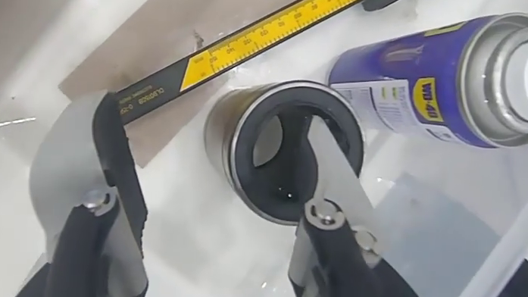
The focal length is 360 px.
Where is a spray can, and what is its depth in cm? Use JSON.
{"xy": [484, 82], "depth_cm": 10.6}
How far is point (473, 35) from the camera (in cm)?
11.2
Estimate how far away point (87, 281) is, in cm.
7.5
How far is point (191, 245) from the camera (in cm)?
19.4
